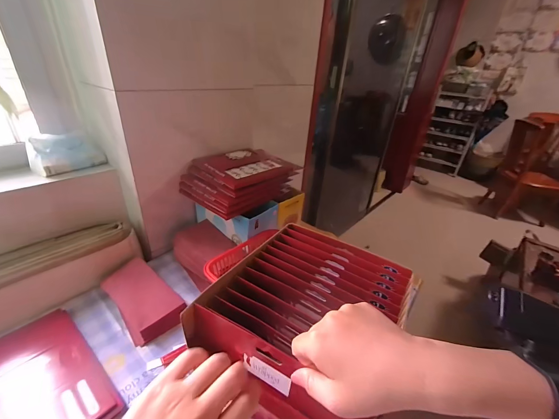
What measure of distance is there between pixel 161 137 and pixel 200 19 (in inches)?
10.97

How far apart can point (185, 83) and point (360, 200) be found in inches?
85.98

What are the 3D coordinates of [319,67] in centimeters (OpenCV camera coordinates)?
(16.9, -60.1, 108.6)

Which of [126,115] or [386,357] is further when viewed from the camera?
[126,115]

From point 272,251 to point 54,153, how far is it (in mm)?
543

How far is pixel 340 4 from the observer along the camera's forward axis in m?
1.21

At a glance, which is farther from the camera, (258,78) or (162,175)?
(258,78)

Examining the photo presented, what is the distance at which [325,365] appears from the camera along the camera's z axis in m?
0.19

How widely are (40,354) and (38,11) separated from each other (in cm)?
68.4

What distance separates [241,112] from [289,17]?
53.1 cm

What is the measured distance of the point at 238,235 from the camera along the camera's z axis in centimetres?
64.5

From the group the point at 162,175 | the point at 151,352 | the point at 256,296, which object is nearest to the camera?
the point at 256,296

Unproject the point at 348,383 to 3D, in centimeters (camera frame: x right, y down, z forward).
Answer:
(4.9, 12.4, 18.3)

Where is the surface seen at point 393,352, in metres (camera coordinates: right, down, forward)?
(0.080, 0.101, 0.182)

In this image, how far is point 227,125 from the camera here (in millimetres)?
713

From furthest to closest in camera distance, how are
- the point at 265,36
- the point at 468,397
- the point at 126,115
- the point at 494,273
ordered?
the point at 494,273, the point at 265,36, the point at 126,115, the point at 468,397

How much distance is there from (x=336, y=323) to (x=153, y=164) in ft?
1.85

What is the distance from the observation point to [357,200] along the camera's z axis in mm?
2525

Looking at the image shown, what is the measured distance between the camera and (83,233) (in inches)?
22.77

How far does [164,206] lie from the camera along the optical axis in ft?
2.17

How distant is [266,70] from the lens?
1.07 m

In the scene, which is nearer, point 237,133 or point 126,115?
point 126,115

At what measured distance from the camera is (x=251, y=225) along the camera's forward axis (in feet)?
1.99
